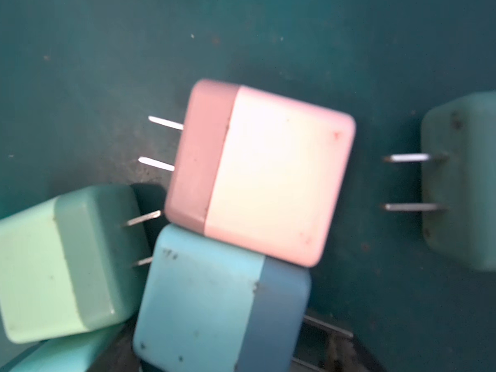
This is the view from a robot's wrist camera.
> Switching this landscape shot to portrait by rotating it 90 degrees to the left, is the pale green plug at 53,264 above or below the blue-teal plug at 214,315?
Below.
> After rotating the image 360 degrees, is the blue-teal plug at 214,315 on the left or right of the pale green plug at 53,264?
Right.
